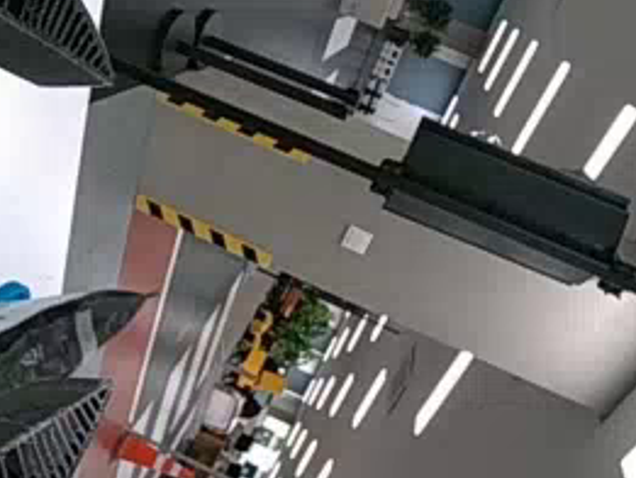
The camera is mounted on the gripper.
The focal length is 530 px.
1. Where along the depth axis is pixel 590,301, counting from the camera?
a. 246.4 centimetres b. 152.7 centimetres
a.
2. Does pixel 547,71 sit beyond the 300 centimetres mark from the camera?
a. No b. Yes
b.
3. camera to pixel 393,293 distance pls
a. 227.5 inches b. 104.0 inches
b.
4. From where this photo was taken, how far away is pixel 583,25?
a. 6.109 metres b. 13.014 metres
a.
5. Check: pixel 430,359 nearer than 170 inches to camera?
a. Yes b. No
b.
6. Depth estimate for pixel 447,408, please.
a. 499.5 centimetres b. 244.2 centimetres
a.
